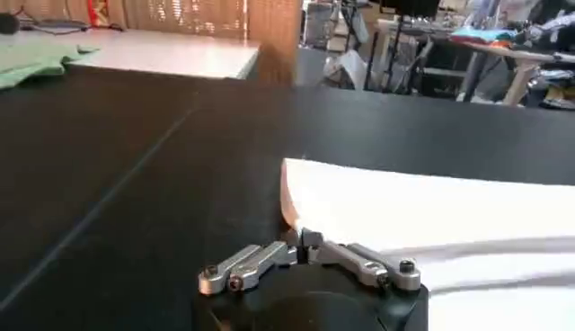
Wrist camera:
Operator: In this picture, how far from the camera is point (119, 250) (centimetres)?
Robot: 20.6 centimetres
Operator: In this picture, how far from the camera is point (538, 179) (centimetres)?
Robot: 33.5 centimetres
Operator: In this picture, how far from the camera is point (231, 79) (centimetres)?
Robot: 56.2 centimetres
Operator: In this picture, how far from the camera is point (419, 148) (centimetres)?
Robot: 37.9 centimetres
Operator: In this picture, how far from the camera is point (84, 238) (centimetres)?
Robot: 21.3 centimetres
